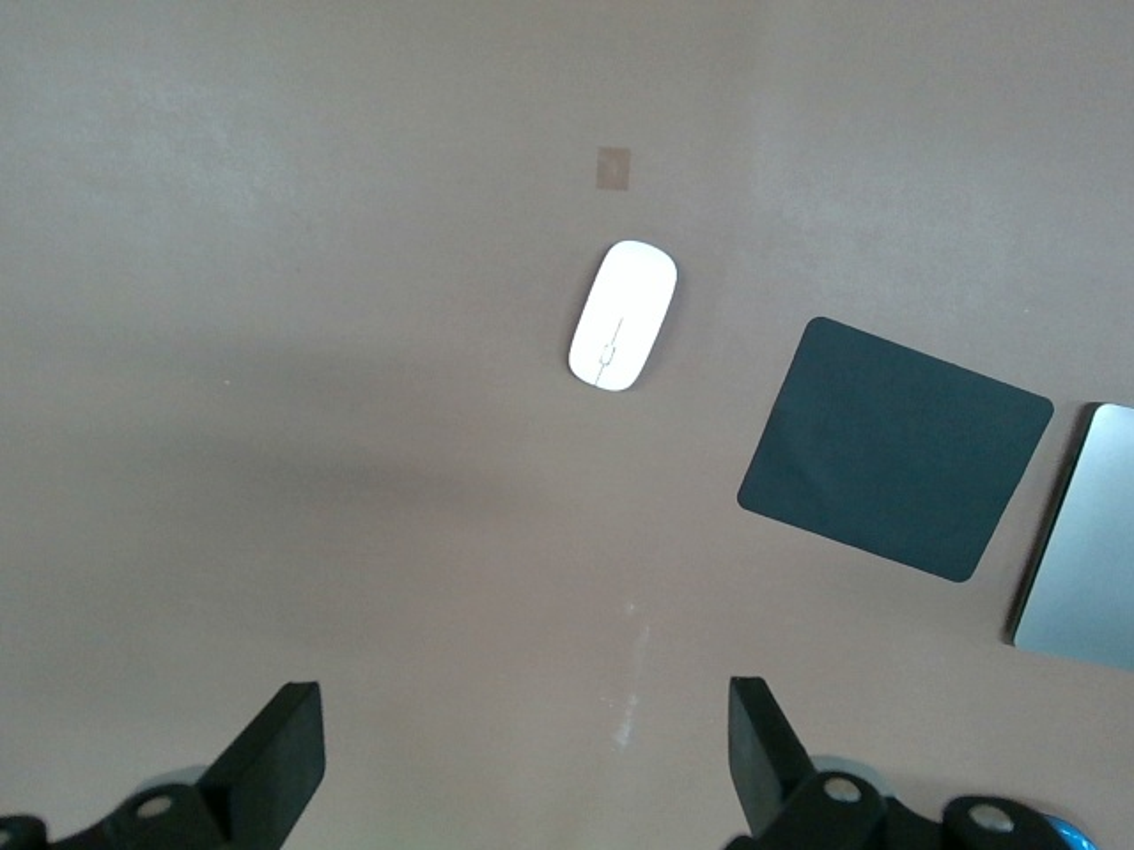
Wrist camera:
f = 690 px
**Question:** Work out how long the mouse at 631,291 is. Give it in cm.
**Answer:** 11.4 cm

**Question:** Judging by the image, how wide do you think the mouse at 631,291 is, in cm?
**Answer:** 5.8 cm

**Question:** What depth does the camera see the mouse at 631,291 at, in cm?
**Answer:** 51.6 cm

